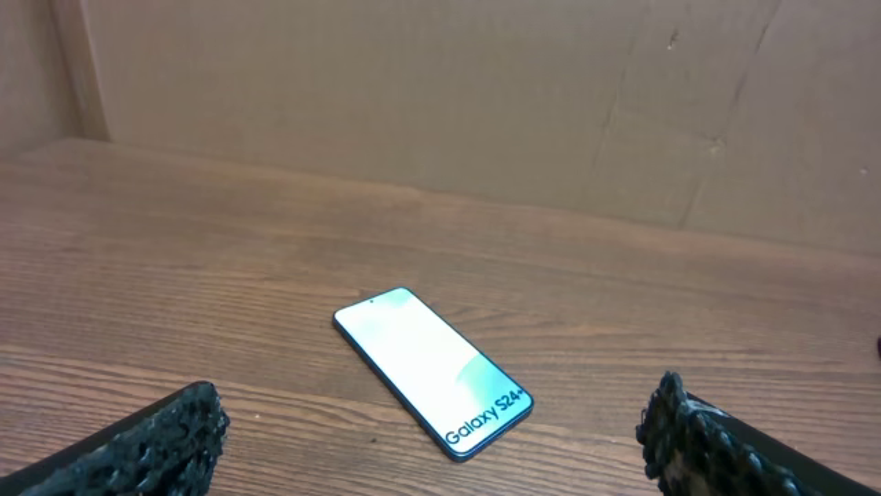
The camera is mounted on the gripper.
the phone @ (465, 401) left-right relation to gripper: Right.
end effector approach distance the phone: 15.4 cm.
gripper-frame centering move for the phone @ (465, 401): 1.7 cm right, 15.2 cm down.
